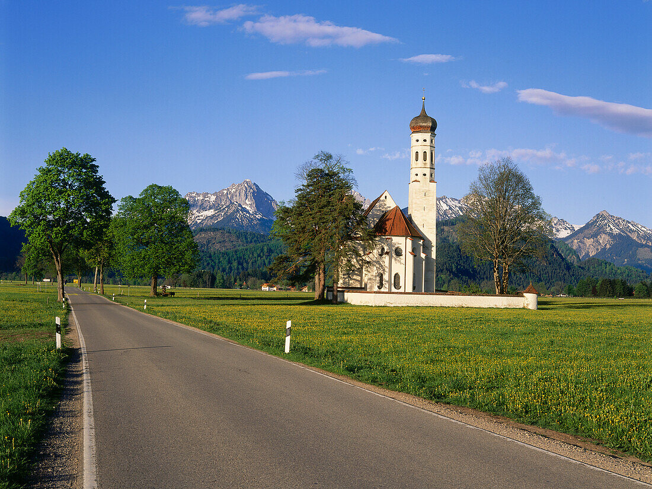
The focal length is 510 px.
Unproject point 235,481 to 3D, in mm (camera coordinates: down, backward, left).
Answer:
(2511, -5426, 957)

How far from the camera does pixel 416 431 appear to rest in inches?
295

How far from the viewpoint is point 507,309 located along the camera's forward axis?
145 feet

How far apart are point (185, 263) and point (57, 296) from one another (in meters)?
14.7

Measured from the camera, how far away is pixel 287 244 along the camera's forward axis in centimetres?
5378

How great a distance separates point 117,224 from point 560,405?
210 feet

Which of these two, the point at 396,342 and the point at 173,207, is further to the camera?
the point at 173,207

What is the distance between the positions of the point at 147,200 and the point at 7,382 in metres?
52.5

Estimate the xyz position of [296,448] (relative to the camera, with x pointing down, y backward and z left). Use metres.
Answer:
(2.59, -6.50, 0.37)

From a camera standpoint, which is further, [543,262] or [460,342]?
[543,262]

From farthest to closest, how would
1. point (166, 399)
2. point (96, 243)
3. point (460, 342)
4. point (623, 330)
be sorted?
point (96, 243) > point (623, 330) > point (460, 342) > point (166, 399)

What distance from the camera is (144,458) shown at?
20.2ft

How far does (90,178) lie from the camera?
147 feet

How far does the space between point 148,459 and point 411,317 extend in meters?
26.1

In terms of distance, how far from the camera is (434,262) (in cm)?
6281

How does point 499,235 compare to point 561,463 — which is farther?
point 499,235

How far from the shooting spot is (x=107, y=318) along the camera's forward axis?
91.5 feet

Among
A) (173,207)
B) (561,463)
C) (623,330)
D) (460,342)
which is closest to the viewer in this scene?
(561,463)

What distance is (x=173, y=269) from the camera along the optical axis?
188 feet

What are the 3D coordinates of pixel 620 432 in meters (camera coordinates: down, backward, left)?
(2.77, -7.53, -4.32)

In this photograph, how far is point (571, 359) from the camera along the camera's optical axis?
48.7ft

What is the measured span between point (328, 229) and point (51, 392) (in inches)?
1592

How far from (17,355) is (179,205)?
49205 mm
